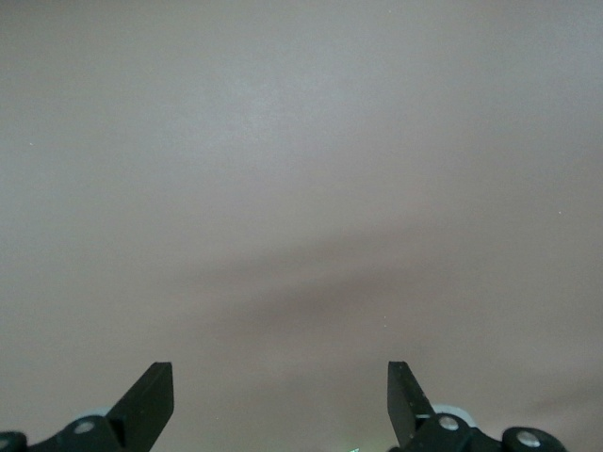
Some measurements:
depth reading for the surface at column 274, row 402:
64.0 centimeters
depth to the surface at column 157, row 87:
53.8 centimeters
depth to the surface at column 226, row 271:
59.7 centimeters
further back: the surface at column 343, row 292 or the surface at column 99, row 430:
the surface at column 343, row 292
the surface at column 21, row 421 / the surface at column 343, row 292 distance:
59.6 centimeters
